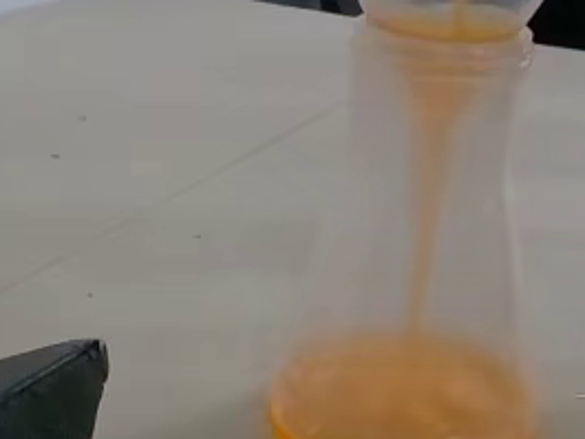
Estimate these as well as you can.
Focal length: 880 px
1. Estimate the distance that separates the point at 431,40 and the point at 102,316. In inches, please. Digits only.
7.3
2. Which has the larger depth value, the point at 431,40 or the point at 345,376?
point at 345,376
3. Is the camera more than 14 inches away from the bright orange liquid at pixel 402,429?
No.
